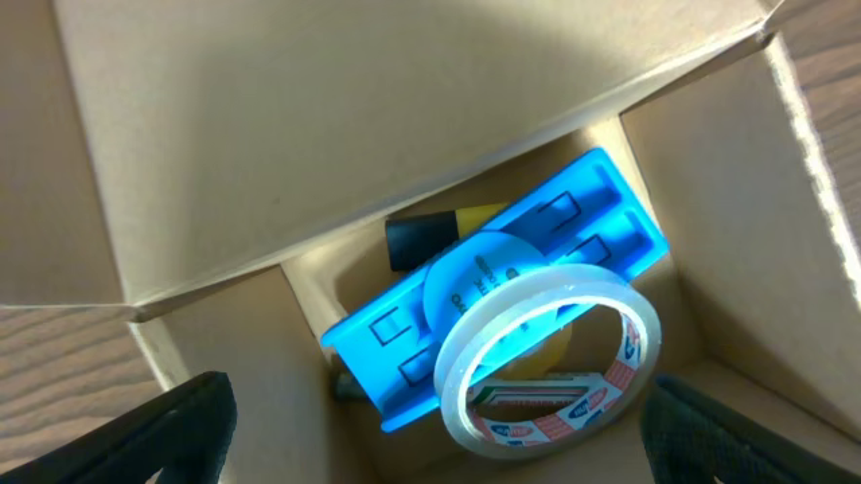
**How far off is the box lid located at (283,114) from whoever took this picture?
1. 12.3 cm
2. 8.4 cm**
1. 12.3 cm

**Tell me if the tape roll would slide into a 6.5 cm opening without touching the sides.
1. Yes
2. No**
2. No

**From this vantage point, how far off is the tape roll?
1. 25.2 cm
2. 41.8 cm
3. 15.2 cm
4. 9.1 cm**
3. 15.2 cm

